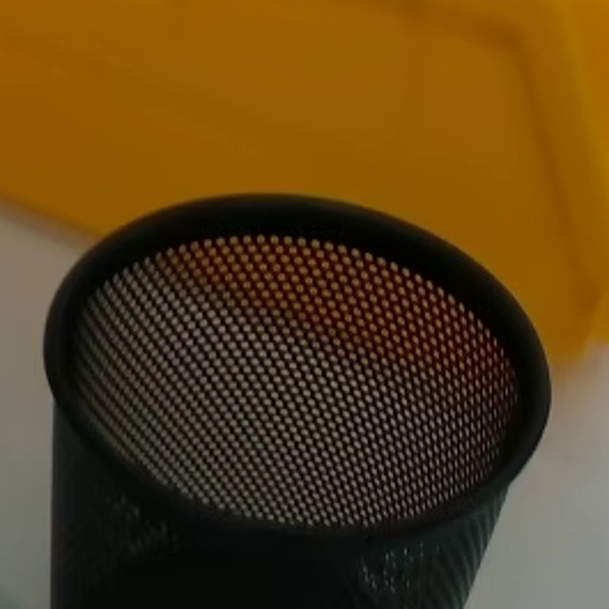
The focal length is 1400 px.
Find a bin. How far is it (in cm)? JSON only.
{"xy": [338, 70], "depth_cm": 32.1}
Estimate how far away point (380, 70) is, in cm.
31.5
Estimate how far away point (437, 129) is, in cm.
31.8
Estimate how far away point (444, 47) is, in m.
0.303
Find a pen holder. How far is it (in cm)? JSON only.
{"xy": [290, 532], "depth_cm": 20.2}
